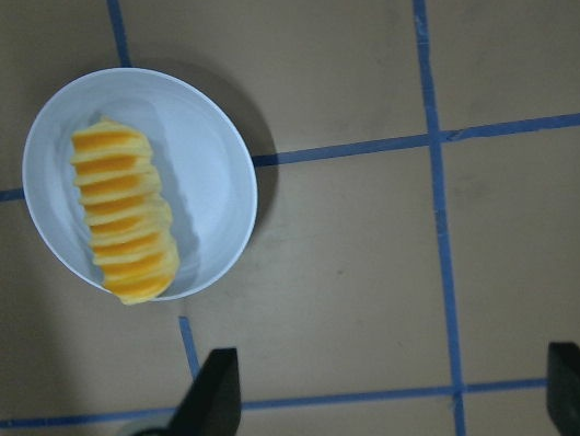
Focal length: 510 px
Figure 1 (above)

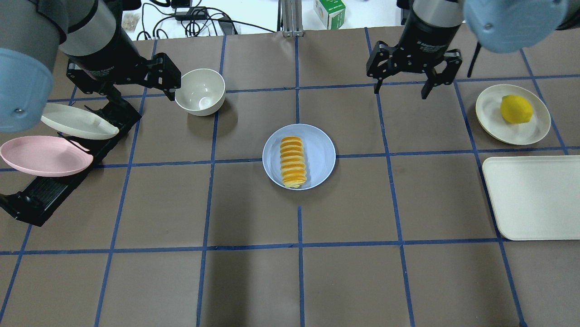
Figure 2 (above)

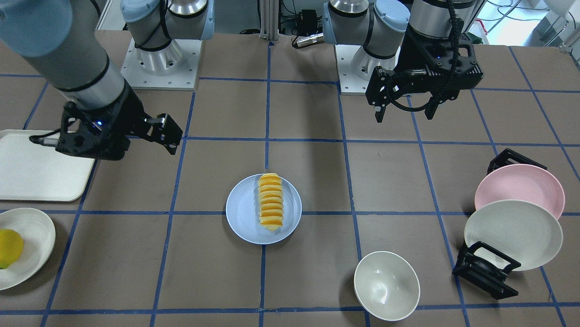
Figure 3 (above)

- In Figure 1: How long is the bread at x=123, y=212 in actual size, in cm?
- about 15.3 cm
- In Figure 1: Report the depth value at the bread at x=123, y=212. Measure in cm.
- about 40.5 cm
